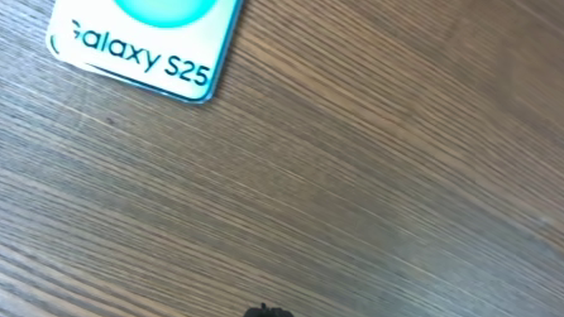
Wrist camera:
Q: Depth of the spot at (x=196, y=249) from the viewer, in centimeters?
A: 19.0 cm.
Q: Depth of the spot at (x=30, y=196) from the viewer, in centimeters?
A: 17.4 cm.
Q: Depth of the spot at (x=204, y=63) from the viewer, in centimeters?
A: 18.1 cm.
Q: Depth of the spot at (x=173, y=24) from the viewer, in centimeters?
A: 17.8 cm.
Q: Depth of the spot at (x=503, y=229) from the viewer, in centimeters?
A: 22.7 cm.
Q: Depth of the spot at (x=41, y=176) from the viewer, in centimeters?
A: 17.5 cm.
